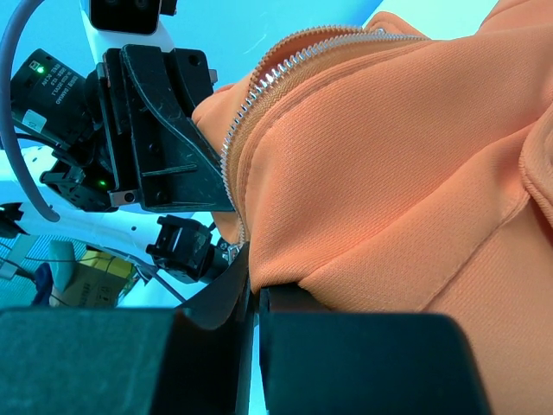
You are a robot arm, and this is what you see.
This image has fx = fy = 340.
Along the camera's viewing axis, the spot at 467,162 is 0.10 m out.
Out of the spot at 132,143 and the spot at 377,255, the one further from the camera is the spot at 132,143.
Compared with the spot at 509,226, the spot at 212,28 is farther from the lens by 0.56 m.
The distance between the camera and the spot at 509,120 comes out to 0.10 m.
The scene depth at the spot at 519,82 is 0.10 m.
